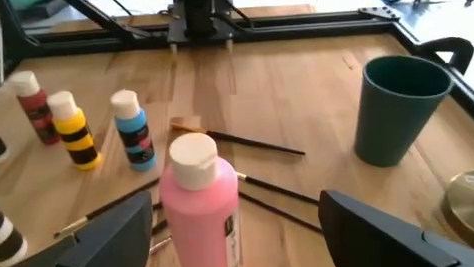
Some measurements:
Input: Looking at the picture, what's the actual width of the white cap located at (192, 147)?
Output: Approx. 2.5 centimetres
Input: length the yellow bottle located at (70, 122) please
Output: Approx. 9.9 centimetres
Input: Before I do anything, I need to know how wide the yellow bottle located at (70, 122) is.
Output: Approx. 3.1 centimetres
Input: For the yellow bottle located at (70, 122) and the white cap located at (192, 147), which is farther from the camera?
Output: The yellow bottle
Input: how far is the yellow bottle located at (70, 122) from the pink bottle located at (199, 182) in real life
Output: Approx. 23.4 centimetres
